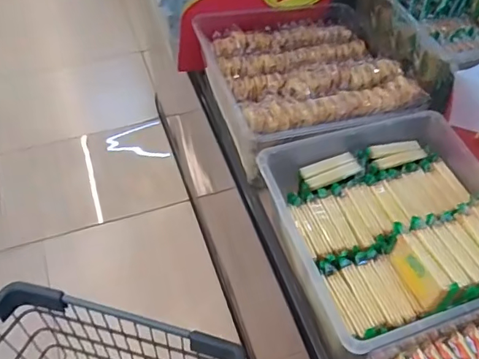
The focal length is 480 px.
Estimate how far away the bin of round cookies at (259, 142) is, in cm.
78.6
